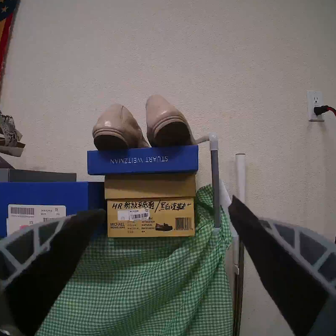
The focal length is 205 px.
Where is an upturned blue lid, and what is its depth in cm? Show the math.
Pixel: (144, 159)
Edges: (87, 164), (198, 158)
Apparent span = sqrt((198 - 87)**2 + (164 - 158)**2) = 111 px
True span ~ 16.7 cm
Distance = focal length * true span / apparent span = 205 * 16.7 / 111 = 30.8 cm
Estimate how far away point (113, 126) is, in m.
0.280
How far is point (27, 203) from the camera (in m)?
0.288
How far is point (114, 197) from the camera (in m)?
0.324
